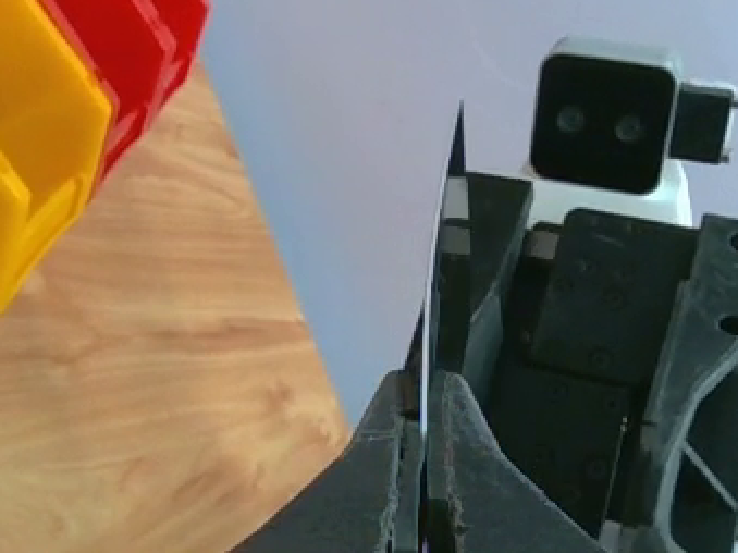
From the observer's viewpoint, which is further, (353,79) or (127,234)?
(353,79)

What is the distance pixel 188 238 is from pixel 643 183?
458mm

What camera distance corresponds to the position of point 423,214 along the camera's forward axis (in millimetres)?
852

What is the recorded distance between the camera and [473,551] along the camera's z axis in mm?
79

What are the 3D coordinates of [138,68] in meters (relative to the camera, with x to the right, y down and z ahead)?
(-0.142, -0.129, 0.593)

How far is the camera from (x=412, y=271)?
853 mm

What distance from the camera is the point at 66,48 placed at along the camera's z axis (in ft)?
1.543

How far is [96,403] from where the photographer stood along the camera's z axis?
0.506 metres

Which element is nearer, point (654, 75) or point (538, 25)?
point (654, 75)

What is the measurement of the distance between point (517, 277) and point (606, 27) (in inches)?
24.02

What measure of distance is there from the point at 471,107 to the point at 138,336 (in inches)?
15.84

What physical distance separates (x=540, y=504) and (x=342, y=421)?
0.732 m

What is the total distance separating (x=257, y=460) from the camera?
25.33 inches

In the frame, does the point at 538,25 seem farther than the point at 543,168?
Yes

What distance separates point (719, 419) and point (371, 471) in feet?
0.524

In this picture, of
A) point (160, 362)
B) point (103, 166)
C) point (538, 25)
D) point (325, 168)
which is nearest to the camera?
point (103, 166)

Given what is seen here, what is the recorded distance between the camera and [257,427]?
665 mm

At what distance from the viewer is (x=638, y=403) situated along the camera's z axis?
245mm

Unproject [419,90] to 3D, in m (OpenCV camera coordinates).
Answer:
(0.046, -0.169, 0.858)

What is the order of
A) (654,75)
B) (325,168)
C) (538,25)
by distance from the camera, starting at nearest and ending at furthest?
(654,75) < (538,25) < (325,168)

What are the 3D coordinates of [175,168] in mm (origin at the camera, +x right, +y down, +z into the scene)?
(-144, -81, 718)

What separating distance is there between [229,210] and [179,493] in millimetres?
298

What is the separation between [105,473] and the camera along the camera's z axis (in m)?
0.488
